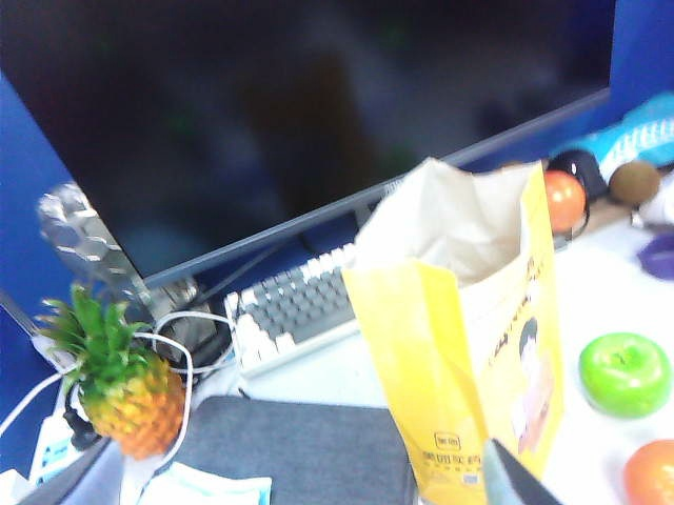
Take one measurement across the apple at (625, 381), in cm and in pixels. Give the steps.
Physical size ≈ 7.9 cm
Endpoints: (625, 332), (625, 419)
Size in the image = 419 - 332 = 87 px
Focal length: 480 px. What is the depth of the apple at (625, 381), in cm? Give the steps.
Distance from the camera = focal length × physical size / size in the image = 480 × 7.9 / 87 = 43.6 cm
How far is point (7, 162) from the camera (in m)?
0.59
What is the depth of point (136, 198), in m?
0.49
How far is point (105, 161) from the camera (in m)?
0.46
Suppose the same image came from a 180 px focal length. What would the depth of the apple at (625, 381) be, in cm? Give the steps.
Distance from the camera = focal length × physical size / size in the image = 180 × 7.9 / 87 = 16.3 cm
